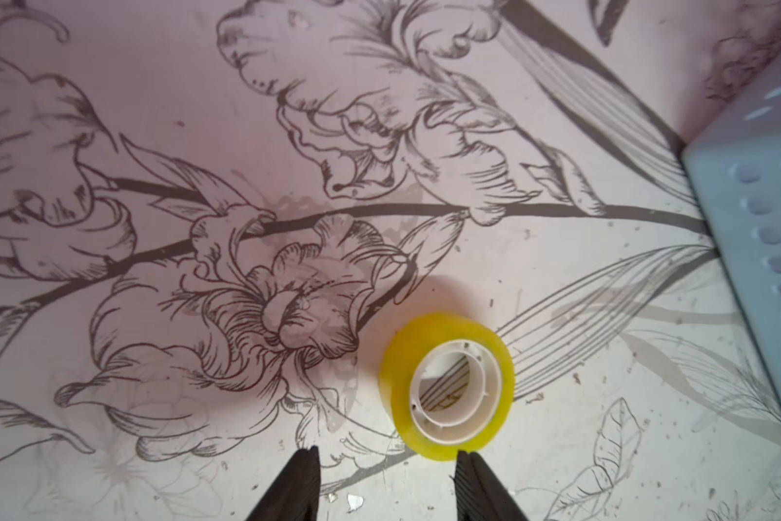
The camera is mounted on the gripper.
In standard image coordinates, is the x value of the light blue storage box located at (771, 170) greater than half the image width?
Yes
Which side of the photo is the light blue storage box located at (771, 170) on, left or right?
Right
